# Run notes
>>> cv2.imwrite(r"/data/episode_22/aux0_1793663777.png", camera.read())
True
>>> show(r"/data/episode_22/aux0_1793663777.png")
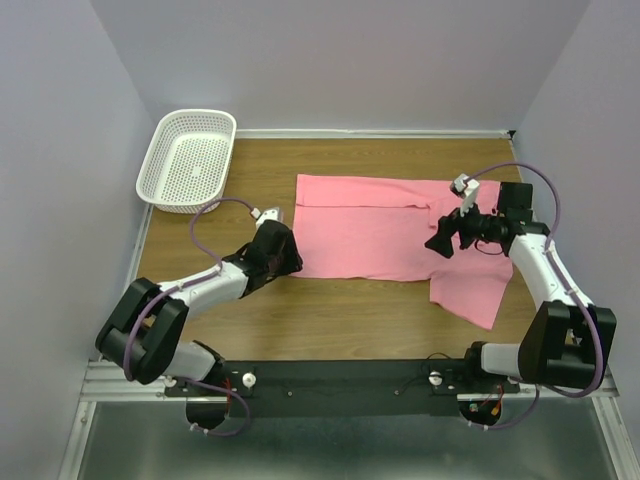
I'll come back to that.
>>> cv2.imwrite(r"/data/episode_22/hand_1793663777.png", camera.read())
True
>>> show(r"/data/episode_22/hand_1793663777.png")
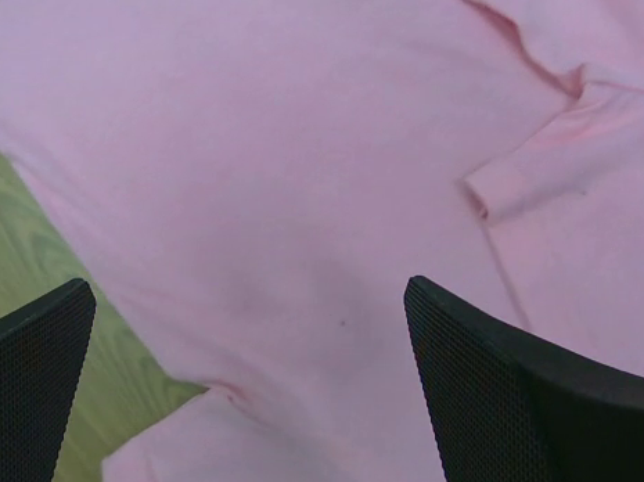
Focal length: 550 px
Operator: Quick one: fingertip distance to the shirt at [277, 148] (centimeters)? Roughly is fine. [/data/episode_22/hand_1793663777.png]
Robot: 14
